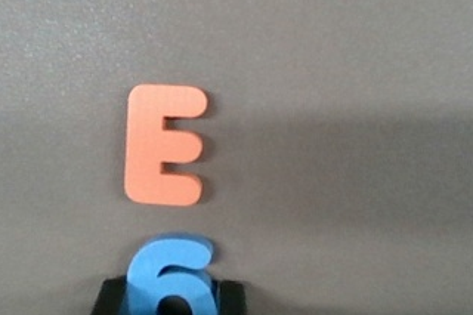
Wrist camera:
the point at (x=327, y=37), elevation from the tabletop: 0 mm
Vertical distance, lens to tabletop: 157 mm
